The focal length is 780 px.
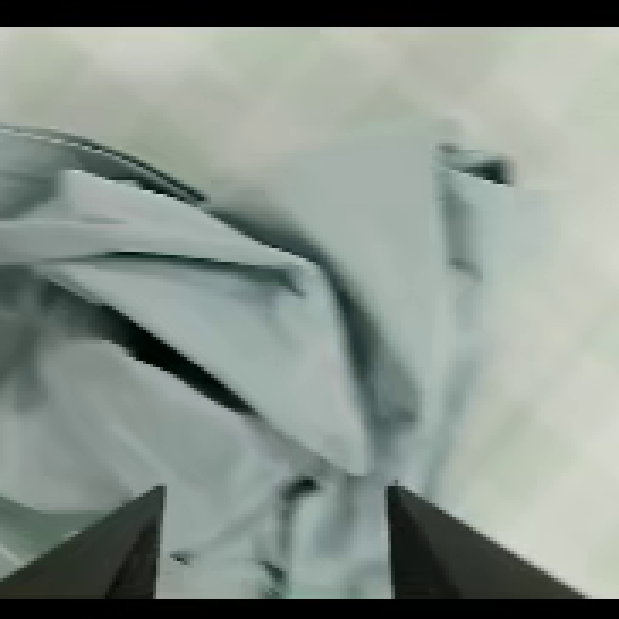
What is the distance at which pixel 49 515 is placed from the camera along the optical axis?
358 mm

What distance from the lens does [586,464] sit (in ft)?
1.24

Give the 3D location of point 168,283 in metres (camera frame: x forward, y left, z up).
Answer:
(0.300, 0.055, 0.010)

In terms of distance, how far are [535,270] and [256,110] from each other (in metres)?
0.15

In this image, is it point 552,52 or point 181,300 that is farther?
point 552,52

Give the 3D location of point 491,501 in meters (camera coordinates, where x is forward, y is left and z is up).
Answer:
(0.376, -0.088, -0.093)

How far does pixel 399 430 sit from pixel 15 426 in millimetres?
171

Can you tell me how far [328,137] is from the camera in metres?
0.38

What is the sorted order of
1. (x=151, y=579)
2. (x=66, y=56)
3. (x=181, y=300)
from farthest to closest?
1. (x=66, y=56)
2. (x=181, y=300)
3. (x=151, y=579)

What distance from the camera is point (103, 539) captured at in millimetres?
154

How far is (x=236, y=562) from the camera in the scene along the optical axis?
348mm

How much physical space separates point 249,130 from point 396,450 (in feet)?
0.55

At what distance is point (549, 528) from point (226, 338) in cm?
19.1

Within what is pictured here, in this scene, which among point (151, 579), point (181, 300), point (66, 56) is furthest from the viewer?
point (66, 56)

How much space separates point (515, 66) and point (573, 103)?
3.3 cm

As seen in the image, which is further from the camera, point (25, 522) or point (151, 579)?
point (25, 522)

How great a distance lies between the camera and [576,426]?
378 millimetres

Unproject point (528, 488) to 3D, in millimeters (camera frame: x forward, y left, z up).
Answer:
(377, -105, -86)

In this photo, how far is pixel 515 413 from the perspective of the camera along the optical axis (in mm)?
378

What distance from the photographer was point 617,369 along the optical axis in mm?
380

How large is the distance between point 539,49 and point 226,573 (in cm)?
28.6

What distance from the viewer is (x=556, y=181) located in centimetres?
38.2

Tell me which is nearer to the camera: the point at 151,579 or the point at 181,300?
the point at 151,579
